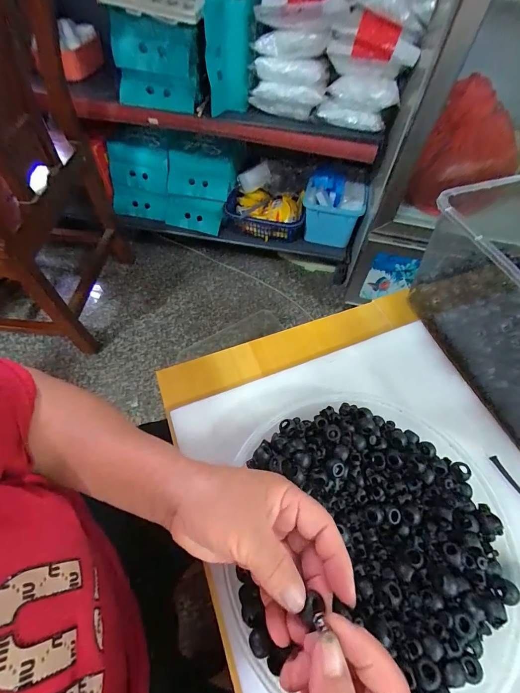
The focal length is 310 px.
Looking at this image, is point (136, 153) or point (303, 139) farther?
point (136, 153)

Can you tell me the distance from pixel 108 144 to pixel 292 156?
2.256ft

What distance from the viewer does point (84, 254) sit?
130.7 centimetres

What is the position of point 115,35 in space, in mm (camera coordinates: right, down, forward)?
(-478, -1029, 1040)

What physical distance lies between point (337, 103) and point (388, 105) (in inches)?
5.99

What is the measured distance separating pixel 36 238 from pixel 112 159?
42.8 centimetres

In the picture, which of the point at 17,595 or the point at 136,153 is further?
the point at 136,153

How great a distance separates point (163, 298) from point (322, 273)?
64.5cm

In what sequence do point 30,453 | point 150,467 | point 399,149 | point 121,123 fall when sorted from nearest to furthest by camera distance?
1. point 150,467
2. point 30,453
3. point 399,149
4. point 121,123

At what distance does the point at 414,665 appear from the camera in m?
0.207

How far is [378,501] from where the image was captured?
10.67 inches

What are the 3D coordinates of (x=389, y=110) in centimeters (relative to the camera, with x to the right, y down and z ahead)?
(39.5, -72.0, 95.7)

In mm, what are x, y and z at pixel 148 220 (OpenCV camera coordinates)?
(-435, -493, 1230)

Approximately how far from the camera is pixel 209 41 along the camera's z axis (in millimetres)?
1025

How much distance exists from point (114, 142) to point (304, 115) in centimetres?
71.3

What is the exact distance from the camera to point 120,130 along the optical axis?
1.138 metres

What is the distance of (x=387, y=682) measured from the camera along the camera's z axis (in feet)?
0.500

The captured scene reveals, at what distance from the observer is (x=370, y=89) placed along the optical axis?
0.966 metres

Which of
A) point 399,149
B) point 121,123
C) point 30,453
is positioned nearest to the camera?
point 30,453

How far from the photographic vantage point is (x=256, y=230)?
1121 millimetres

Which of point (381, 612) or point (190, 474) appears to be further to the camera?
point (381, 612)

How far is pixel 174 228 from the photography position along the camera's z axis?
118.0 centimetres

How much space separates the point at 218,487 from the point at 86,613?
106mm
